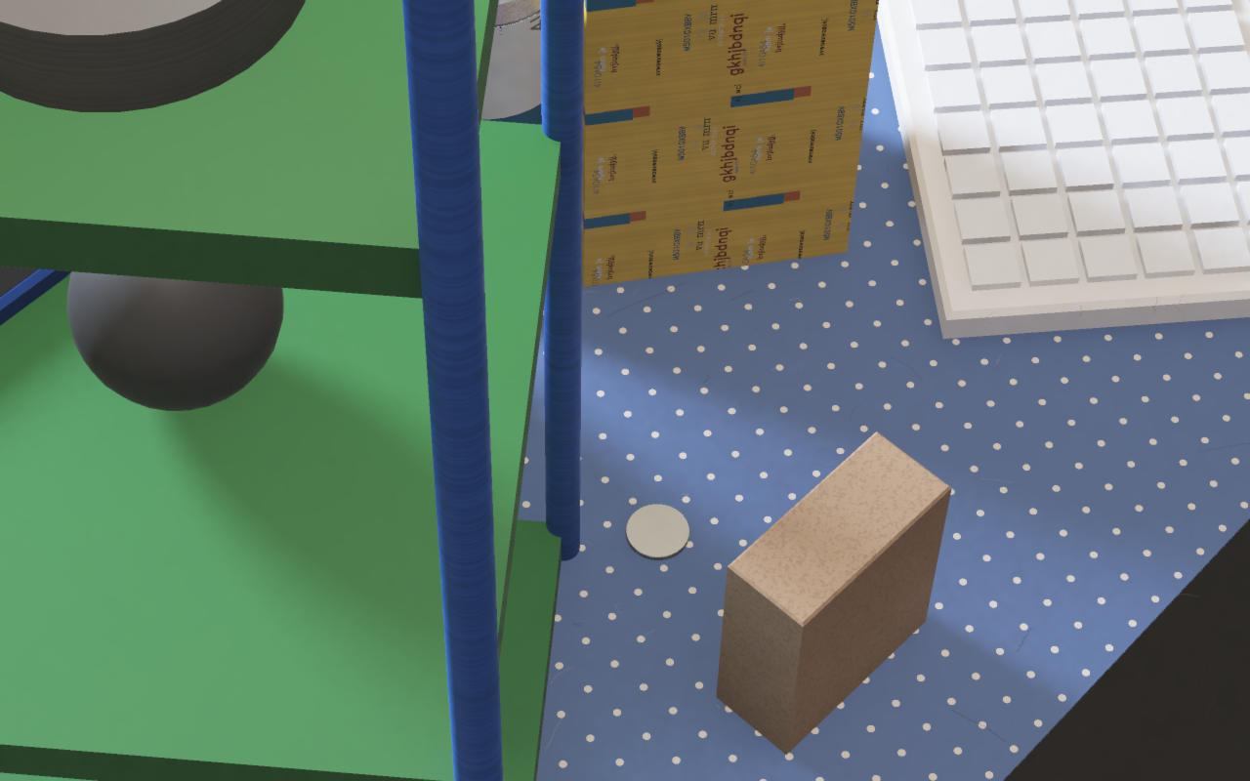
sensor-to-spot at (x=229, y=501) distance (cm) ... 66
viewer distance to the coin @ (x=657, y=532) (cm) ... 88
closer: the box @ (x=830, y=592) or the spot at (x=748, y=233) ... box @ (x=830, y=592)
